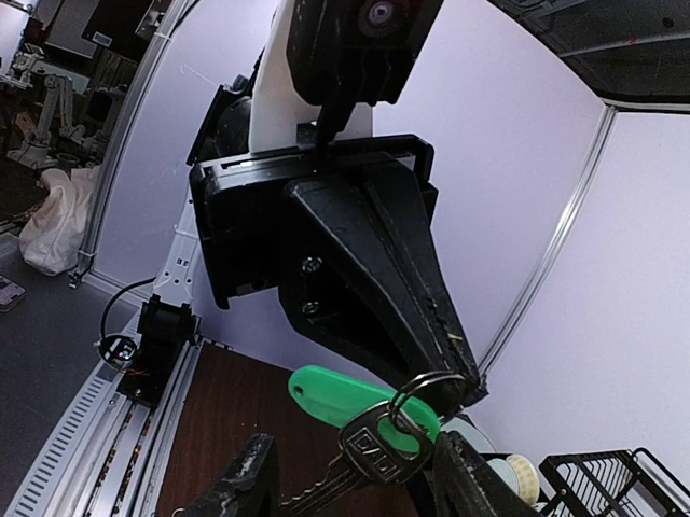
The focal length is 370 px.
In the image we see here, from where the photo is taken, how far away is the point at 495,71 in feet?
2.295

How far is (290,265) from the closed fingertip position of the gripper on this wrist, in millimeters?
66

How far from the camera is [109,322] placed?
578 mm

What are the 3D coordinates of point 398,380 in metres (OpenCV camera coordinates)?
(0.015, 0.037, 0.104)

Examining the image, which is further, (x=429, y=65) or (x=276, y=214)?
(x=429, y=65)

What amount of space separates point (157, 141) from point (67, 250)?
0.291m

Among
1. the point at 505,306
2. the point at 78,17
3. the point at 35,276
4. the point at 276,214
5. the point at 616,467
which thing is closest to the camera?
the point at 276,214

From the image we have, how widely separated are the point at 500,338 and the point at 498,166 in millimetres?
450

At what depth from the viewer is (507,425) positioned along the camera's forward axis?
765 mm

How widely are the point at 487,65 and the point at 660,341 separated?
2.202 feet

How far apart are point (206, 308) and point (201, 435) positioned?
312 millimetres

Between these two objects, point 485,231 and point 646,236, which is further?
point 485,231

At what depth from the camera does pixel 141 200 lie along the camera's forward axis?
0.659 metres

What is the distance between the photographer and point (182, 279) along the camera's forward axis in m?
0.489

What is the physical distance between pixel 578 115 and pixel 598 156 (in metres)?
0.123

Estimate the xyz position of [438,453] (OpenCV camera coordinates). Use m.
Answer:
(0.025, 0.055, 0.089)

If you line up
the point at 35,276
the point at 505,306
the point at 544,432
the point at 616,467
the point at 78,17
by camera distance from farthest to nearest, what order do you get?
the point at 78,17 → the point at 505,306 → the point at 544,432 → the point at 35,276 → the point at 616,467

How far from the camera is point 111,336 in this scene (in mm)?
545

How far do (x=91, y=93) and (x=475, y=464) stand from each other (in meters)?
5.171

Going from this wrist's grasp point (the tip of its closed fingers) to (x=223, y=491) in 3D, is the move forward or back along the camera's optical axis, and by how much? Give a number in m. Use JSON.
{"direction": "back", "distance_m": 0.030}

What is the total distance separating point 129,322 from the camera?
0.615 m

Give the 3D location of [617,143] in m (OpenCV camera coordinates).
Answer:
(0.692, -0.289, 0.739)

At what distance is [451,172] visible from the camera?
0.756m

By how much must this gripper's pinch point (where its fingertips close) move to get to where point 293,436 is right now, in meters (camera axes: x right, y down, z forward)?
(-0.096, 0.253, 0.471)

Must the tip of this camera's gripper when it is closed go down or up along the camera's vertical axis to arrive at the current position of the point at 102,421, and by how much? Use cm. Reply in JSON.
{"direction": "down", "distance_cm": 17.3}

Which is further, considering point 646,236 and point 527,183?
point 527,183

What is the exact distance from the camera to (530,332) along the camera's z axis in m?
0.830
